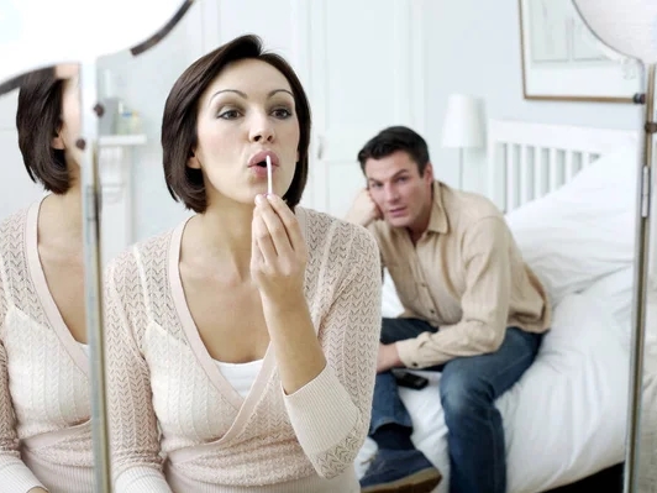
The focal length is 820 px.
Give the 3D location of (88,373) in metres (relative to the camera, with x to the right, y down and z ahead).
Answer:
(-0.19, 0.10, 0.63)

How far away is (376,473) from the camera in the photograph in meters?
0.88

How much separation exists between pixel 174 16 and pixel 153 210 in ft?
0.48

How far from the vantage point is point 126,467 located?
638 mm

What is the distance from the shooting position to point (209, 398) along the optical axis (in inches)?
24.5

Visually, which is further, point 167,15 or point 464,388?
point 464,388

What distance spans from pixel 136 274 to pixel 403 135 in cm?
48

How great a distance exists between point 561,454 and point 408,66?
0.51m

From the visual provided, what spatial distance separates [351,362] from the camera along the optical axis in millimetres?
650

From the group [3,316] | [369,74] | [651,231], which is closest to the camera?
[3,316]

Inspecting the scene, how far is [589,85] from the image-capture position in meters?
1.05

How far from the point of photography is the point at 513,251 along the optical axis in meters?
1.14

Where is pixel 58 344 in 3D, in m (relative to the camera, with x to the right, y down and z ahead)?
(-0.21, 0.07, 0.63)

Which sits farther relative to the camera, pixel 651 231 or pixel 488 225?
pixel 488 225

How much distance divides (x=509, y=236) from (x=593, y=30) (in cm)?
39

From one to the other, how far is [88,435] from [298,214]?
0.79 feet

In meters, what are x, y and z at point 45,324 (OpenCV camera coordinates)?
(-0.21, 0.06, 0.62)

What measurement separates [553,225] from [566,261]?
2.1 inches

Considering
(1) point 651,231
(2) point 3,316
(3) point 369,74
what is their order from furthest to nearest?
(3) point 369,74 > (1) point 651,231 > (2) point 3,316

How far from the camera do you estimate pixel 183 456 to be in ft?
2.12

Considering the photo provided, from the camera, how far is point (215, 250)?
2.03ft

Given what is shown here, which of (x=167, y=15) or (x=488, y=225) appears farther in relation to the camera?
(x=488, y=225)

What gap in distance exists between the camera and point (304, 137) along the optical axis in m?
0.63
